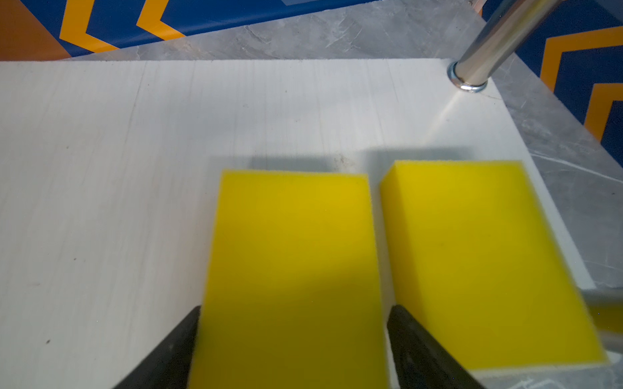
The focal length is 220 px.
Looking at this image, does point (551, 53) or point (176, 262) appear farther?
point (551, 53)

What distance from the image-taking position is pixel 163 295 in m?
0.11

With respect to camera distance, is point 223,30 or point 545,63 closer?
point 223,30

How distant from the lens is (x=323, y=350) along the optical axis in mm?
82

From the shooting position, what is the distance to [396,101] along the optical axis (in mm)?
167

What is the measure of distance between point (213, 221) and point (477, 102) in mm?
203

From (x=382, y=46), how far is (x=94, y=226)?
32.9 centimetres

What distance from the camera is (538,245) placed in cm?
10.9

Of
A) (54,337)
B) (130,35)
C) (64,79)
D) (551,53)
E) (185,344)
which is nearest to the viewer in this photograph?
(185,344)

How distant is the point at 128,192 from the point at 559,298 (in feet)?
0.71

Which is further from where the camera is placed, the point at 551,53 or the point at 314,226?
the point at 551,53

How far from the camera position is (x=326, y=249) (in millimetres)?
94

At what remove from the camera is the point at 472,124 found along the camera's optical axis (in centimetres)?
16.5

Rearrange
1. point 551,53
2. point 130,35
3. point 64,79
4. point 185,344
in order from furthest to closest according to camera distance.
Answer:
point 551,53 > point 130,35 > point 64,79 > point 185,344

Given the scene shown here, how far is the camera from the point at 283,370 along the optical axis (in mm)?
79

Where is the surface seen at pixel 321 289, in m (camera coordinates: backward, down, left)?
(-0.089, 0.035, -0.004)

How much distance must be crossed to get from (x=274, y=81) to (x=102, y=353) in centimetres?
17.3

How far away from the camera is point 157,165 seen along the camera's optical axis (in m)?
0.13

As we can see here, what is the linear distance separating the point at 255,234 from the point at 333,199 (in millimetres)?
37

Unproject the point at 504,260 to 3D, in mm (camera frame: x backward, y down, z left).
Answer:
(-104, 27, -85)

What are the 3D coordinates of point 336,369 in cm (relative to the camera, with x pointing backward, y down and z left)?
(-8.1, 5.8, -0.9)

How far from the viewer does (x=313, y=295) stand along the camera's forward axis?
8.8cm

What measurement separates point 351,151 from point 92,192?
0.16 m
